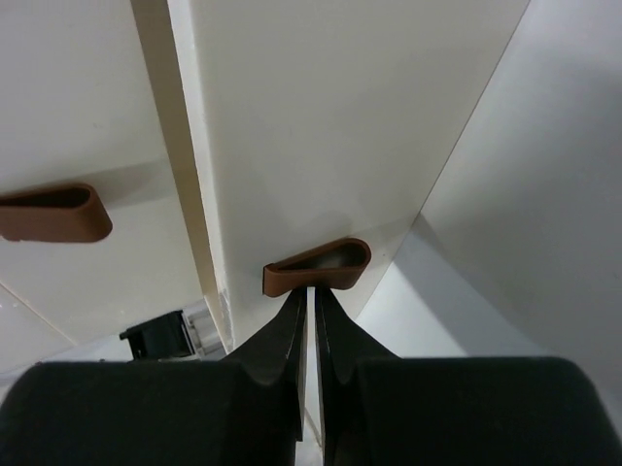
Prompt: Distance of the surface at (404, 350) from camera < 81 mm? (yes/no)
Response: No

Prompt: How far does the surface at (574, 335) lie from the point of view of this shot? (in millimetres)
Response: Around 98 mm

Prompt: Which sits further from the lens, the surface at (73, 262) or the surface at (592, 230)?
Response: The surface at (73, 262)

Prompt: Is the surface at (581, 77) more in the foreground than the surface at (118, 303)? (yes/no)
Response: Yes

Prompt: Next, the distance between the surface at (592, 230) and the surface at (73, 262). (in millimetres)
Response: Around 186 mm

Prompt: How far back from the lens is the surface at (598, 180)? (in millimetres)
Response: Around 82 mm

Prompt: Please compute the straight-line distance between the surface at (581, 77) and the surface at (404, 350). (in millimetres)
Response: Around 135 mm

